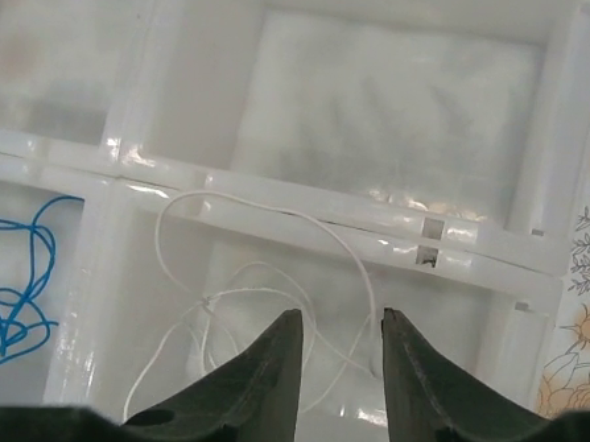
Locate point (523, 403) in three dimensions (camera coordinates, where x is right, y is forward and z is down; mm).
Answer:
(92, 197, 74)

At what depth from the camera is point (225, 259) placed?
0.28 m

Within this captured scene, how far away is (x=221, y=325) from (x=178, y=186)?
0.322 ft

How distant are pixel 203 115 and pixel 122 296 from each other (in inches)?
3.47

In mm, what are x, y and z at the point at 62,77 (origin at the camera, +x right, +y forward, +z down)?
(-133, 317, -82)

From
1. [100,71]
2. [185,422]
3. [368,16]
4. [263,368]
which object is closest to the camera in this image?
[185,422]

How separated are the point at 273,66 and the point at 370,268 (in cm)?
11.7

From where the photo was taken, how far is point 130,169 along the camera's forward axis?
0.21 m

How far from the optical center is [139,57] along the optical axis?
214 mm

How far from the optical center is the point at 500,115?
0.25m

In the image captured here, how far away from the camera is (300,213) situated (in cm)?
18.7

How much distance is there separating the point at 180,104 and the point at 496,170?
148 mm

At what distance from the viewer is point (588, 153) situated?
20.4 centimetres

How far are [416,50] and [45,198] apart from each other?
0.22 meters

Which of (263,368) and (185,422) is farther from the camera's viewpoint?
(263,368)

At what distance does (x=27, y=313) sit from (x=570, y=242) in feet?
0.95

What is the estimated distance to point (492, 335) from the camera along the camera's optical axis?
0.21m

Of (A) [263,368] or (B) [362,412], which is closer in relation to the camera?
(A) [263,368]

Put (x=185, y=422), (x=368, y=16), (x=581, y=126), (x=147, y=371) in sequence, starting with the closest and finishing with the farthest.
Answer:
1. (x=185, y=422)
2. (x=581, y=126)
3. (x=147, y=371)
4. (x=368, y=16)

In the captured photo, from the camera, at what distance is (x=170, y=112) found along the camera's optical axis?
0.22 meters

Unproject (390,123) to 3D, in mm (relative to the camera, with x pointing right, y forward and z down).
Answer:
(48, 261, -49)

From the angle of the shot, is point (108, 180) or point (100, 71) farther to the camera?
point (100, 71)

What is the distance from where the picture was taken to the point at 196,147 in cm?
24.1
